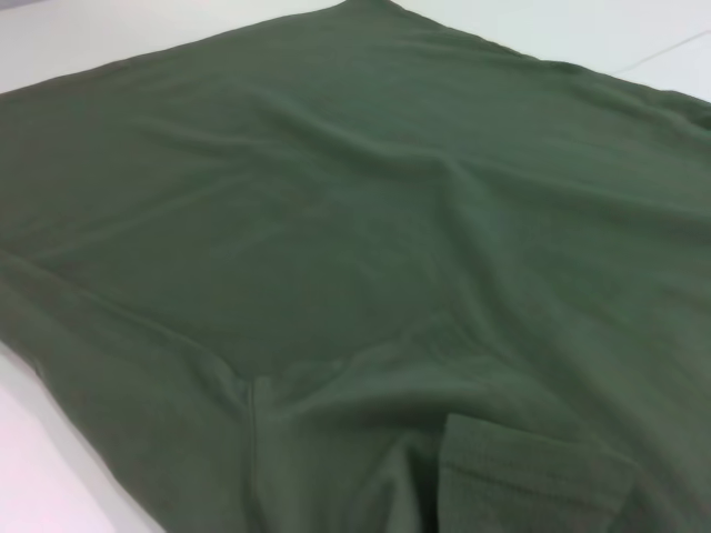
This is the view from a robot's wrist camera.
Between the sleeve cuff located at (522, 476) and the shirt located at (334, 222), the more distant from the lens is the shirt.
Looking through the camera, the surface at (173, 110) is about 53 cm away.
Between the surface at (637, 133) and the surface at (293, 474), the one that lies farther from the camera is the surface at (637, 133).
